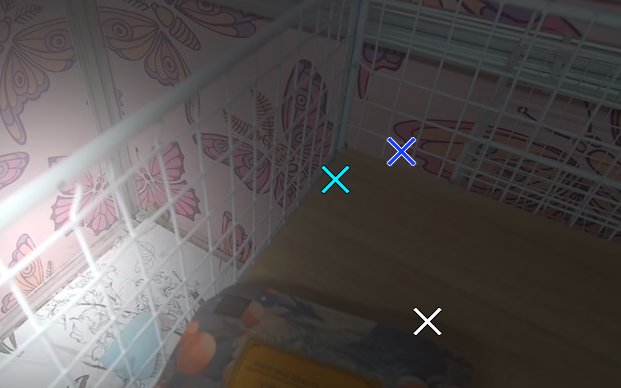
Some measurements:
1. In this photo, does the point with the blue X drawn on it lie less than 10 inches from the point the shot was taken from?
nope
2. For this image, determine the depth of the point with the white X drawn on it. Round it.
5 inches
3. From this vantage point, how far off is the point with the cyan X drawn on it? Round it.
7 inches
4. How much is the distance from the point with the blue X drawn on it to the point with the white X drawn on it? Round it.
14 inches
